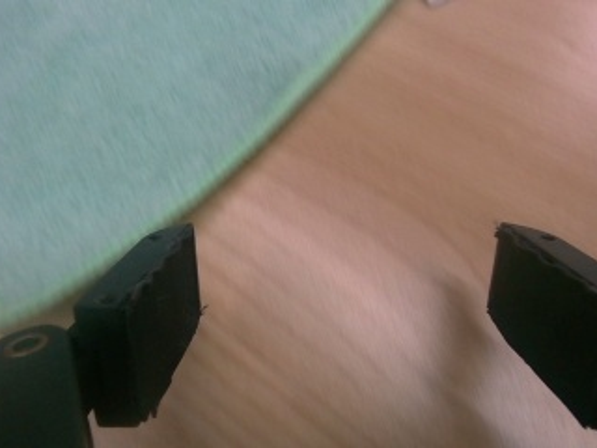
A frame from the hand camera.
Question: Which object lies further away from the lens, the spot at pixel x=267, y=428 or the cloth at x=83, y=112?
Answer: the cloth at x=83, y=112

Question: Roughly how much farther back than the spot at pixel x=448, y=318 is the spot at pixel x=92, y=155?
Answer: 0.028 meters

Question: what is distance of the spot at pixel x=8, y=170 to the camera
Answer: 0.141 meters

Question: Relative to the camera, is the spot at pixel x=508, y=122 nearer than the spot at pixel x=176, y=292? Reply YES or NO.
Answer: NO

